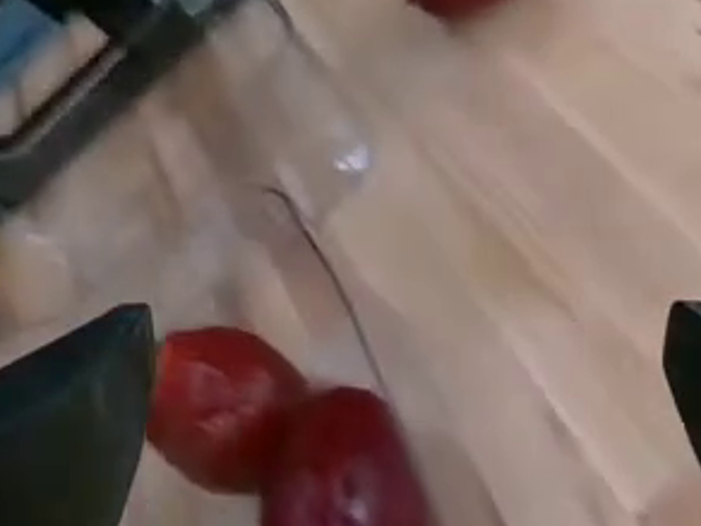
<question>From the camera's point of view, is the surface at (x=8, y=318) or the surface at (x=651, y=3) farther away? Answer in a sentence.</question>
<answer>Of the surface at (x=651, y=3) and the surface at (x=8, y=318), the more distant from the viewpoint is the surface at (x=8, y=318).</answer>
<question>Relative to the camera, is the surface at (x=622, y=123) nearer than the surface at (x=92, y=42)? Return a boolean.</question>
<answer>True</answer>
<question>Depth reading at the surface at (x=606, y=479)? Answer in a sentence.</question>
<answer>From the lens, the surface at (x=606, y=479) is about 315 mm away.</answer>
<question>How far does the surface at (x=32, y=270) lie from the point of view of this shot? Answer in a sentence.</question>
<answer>Relative to the camera, the surface at (x=32, y=270) sits at a depth of 607 mm.</answer>
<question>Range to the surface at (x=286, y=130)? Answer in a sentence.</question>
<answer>The range from the camera to the surface at (x=286, y=130) is 511 mm.</answer>
